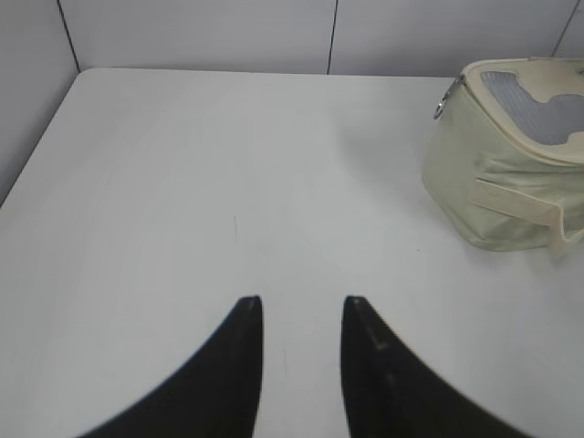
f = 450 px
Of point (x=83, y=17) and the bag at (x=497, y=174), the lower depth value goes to the bag at (x=497, y=174).
